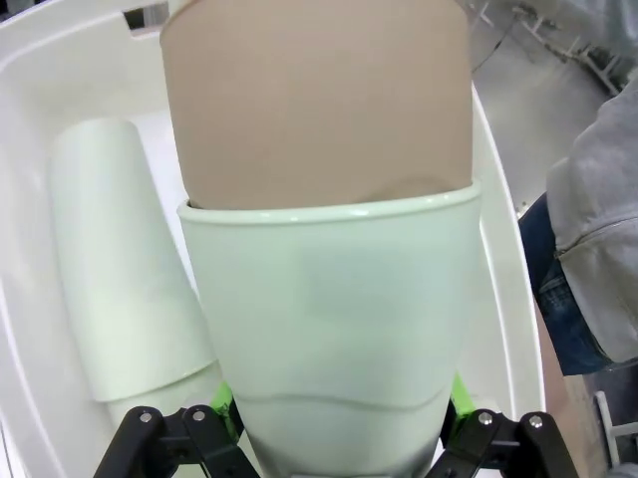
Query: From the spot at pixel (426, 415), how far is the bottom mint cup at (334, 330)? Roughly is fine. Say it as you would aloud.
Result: Forty-one millimetres
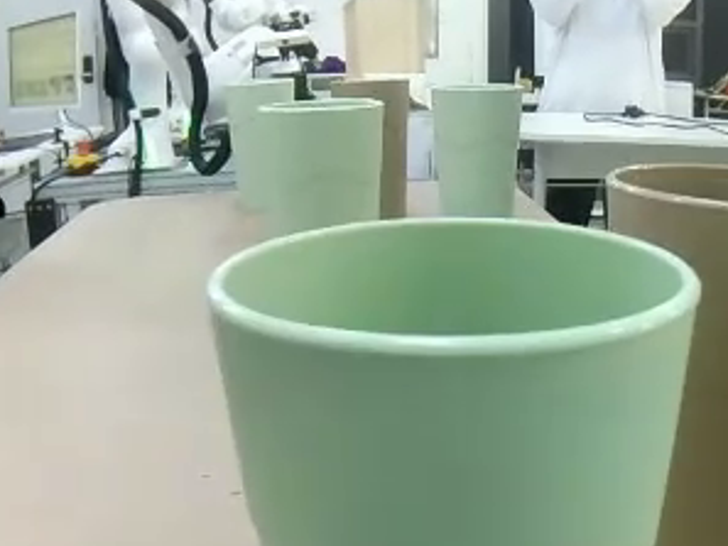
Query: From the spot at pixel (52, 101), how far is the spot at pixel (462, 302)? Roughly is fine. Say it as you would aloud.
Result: Three thousand five hundred ninety-two millimetres
